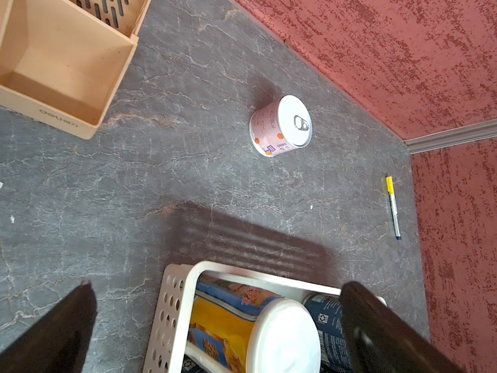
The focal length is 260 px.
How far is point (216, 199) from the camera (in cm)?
34.3
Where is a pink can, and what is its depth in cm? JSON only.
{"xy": [279, 123], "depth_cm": 35.7}
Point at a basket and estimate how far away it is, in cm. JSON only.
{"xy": [12, 13], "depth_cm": 18.2}
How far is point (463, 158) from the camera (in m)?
0.711
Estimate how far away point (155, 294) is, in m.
0.273
